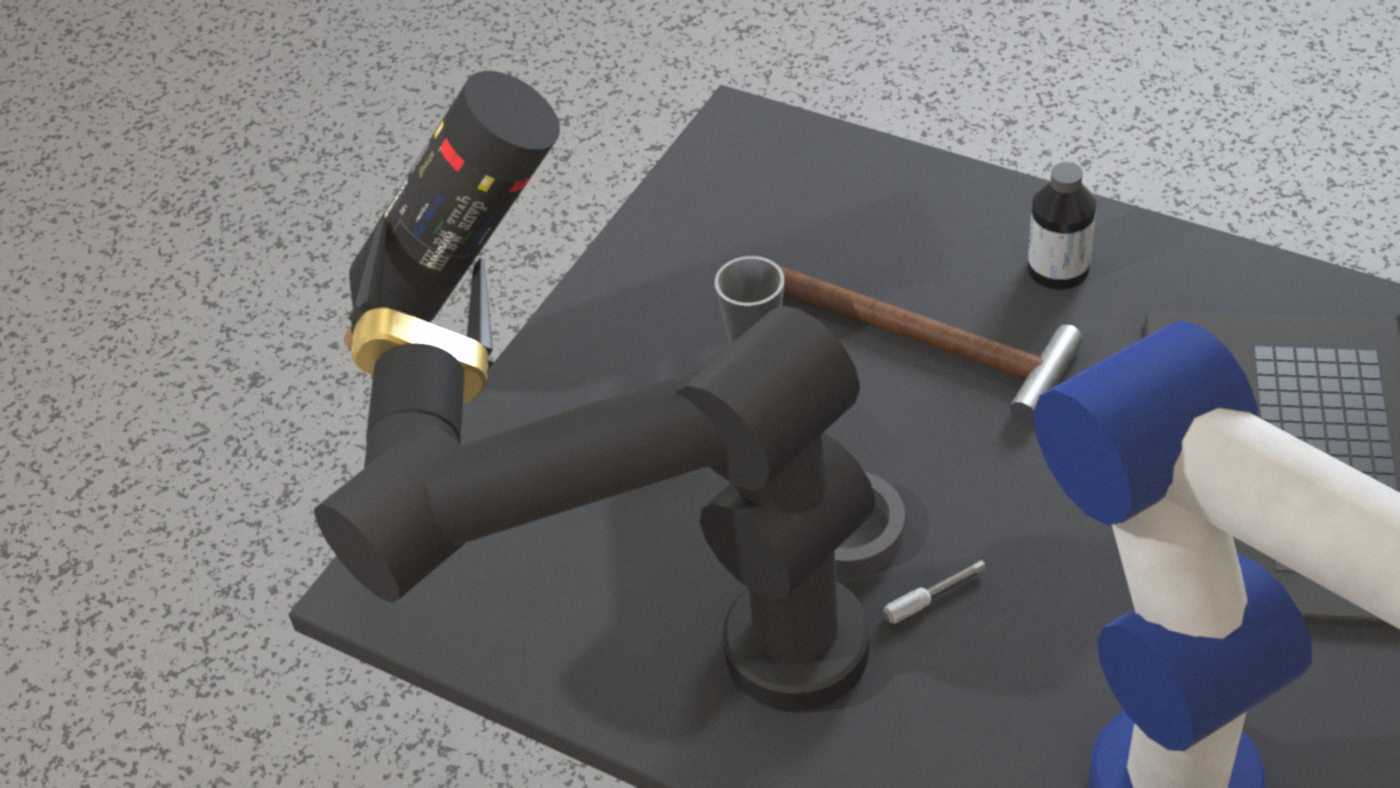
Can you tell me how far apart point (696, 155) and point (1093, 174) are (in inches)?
45.35

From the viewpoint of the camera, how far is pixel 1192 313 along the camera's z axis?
184.4 cm

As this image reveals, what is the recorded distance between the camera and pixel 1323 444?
172.3 cm

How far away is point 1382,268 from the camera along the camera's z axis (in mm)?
2847

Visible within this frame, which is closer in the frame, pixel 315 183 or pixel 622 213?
pixel 622 213

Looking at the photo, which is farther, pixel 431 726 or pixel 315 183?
pixel 315 183

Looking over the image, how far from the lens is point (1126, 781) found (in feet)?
4.877

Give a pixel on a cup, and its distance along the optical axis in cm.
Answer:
(748, 292), 185.0 cm

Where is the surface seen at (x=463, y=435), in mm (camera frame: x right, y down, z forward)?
(-227, 40, 1827)

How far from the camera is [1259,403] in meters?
1.762

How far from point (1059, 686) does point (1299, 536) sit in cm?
40.6

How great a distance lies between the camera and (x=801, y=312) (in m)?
1.393

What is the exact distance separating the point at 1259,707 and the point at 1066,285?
50.0 centimetres

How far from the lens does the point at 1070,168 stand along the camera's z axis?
182.4cm

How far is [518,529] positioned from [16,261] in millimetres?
1677

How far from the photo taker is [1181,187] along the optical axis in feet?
9.831

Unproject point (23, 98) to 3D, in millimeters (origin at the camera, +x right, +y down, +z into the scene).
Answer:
(-1199, -524, 3376)

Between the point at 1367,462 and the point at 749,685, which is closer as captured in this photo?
the point at 749,685
